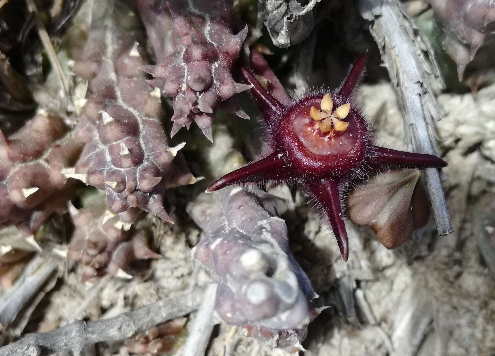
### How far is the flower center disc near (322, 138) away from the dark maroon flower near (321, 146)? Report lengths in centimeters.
around 0.1 cm

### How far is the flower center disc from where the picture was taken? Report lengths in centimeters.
around 6.0 cm

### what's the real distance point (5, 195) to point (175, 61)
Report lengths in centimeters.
around 2.3 cm

